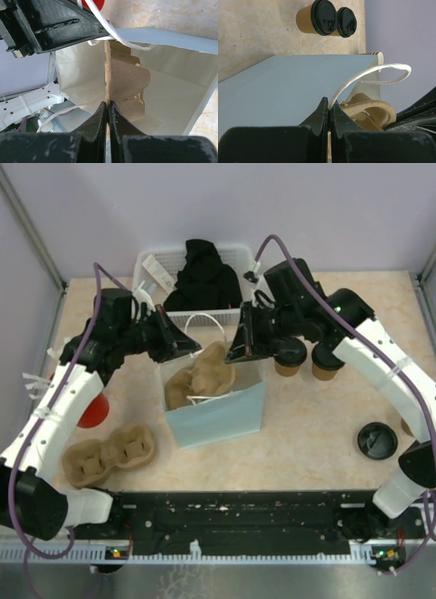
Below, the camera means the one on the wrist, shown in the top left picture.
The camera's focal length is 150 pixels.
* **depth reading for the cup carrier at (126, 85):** 14.8 centimeters
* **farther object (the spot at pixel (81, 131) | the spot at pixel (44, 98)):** the spot at pixel (44, 98)
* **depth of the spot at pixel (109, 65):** 13.2 centimeters
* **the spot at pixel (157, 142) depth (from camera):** 3.2 centimeters
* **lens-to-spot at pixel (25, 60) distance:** 69.6 centimeters
